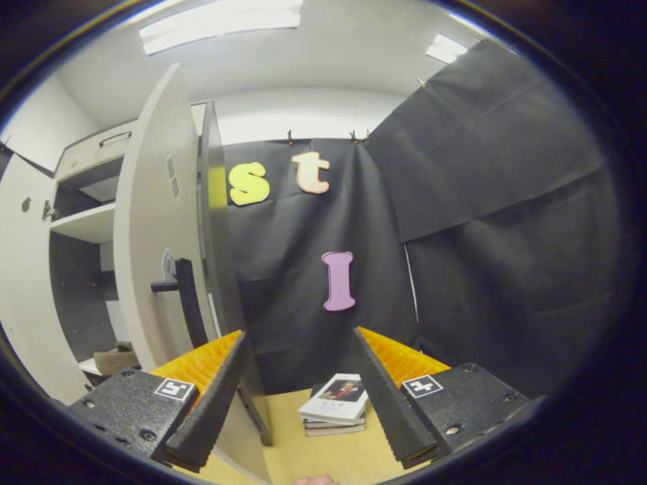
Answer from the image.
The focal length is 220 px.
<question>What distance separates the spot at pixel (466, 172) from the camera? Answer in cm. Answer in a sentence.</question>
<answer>The distance between the lens and the spot at pixel (466, 172) is 64.2 centimeters.</answer>
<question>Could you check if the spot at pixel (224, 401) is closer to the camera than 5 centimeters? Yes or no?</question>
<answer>no</answer>
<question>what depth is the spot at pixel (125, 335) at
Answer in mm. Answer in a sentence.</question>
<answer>The spot at pixel (125, 335) has a depth from the camera of 447 millimeters.</answer>
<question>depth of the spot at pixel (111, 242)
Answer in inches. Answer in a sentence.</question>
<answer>The spot at pixel (111, 242) is at a depth of 19.1 inches.</answer>
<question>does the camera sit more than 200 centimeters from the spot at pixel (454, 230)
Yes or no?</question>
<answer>no</answer>
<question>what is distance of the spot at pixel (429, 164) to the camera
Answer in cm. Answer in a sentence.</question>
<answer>The spot at pixel (429, 164) sits 78.4 centimeters from the camera.</answer>
